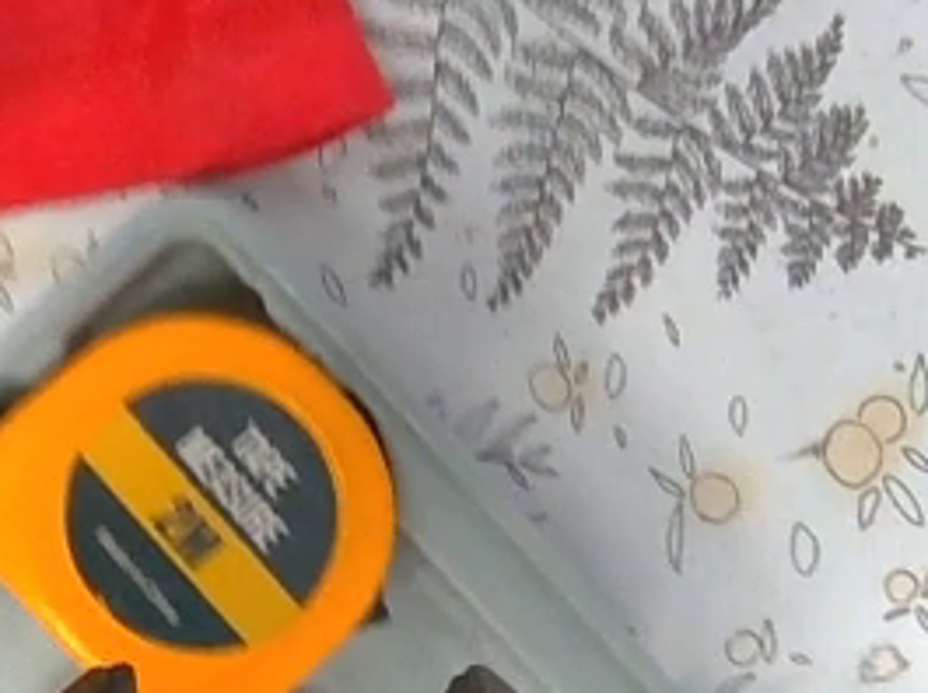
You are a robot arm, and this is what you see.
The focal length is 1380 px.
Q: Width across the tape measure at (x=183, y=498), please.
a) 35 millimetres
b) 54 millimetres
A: b
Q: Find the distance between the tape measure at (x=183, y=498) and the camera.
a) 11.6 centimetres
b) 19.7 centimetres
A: b
